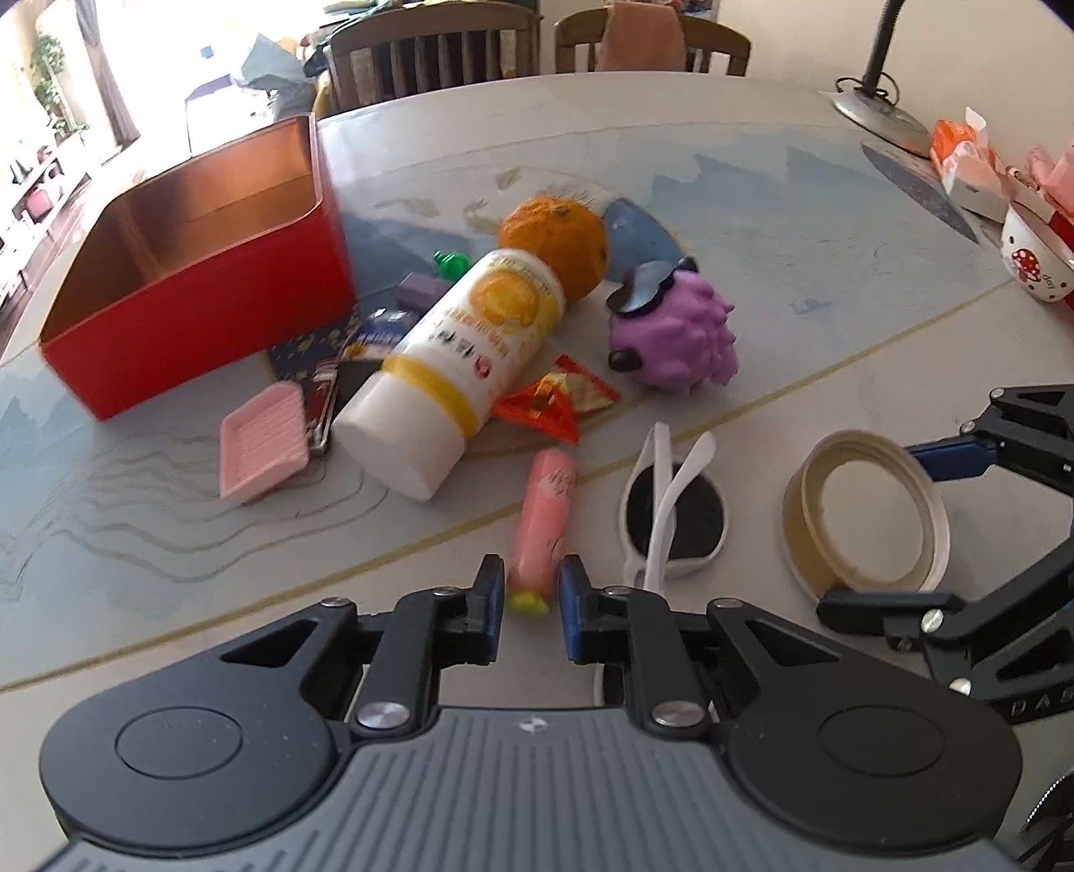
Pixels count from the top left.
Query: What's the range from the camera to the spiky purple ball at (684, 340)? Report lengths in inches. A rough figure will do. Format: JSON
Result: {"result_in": 7}
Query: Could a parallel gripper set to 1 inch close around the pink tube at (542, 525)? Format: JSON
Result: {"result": true}
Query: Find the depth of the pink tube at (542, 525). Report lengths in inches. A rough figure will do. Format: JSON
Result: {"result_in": 6}
